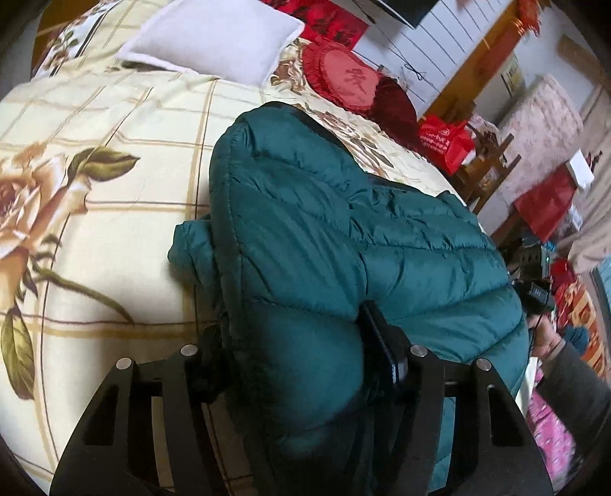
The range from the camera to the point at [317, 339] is 8.2 centimeters.
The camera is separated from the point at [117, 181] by 14.9 centimeters.
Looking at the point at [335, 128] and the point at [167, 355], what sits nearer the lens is the point at [167, 355].
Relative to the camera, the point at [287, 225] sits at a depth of 10.9 centimeters.
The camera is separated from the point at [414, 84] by 98.0 centimeters.
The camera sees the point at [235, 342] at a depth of 8.0 centimeters.
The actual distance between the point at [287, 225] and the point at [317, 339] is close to 5.3 centimeters.
